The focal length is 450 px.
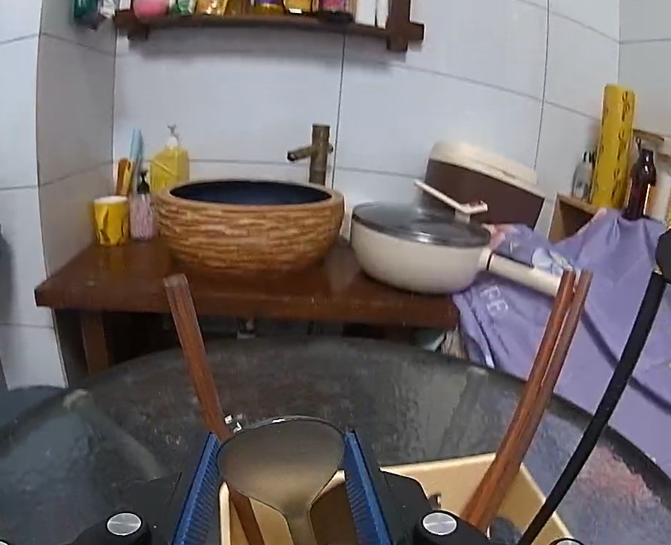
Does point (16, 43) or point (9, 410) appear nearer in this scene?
point (16, 43)

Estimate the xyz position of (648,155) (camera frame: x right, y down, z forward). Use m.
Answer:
(0.802, -0.320, 0.896)

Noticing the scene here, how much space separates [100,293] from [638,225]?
3.855ft

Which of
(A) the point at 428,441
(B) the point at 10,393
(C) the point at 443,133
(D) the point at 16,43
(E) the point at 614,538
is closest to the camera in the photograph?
(E) the point at 614,538

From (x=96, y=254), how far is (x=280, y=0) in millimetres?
737

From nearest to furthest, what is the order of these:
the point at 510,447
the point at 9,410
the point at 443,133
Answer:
the point at 510,447 < the point at 9,410 < the point at 443,133

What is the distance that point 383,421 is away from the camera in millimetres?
463

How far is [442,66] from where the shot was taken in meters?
1.090

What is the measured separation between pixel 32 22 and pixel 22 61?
7.7cm

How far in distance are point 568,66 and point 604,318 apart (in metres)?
0.826

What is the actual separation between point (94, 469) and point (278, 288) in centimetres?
49.5

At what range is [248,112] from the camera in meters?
1.074

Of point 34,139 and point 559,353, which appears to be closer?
point 559,353

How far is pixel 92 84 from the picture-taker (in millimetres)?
862

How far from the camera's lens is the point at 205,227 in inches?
29.05

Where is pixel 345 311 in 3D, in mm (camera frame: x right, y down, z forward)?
(18, 68, 767)

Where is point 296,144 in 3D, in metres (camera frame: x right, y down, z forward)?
(-0.096, -0.332, 1.115)

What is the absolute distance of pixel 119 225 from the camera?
95.5 centimetres

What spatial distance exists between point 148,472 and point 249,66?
993 mm

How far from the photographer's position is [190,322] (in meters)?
0.144

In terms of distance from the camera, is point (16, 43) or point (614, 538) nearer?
point (614, 538)

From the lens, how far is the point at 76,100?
2.611 ft

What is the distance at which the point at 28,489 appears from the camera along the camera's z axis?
0.931ft
